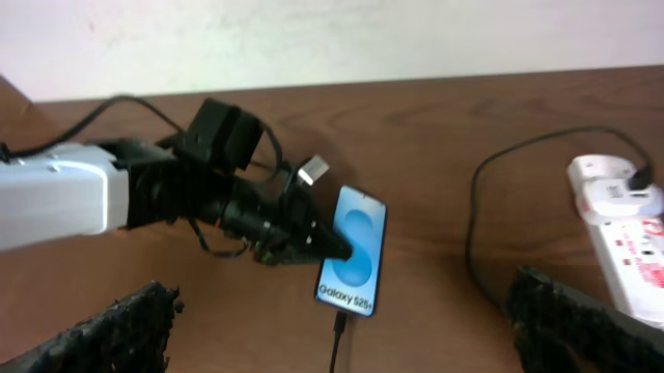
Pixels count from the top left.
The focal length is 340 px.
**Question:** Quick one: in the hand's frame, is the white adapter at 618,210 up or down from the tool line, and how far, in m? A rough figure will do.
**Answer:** Down: 0.10 m.

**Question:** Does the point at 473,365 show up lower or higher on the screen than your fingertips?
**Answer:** Lower.

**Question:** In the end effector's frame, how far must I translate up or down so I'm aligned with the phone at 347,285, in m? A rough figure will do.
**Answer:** Down: 0.20 m.

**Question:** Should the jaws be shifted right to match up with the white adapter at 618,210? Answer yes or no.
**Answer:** Yes.

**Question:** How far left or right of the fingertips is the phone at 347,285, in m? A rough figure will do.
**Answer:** Right: 0.02 m.

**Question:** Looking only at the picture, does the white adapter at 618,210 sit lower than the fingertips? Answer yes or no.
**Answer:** No.

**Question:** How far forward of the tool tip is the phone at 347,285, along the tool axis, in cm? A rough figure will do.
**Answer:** Approx. 24 cm.

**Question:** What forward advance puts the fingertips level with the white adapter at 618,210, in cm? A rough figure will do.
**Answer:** Approx. 25 cm.

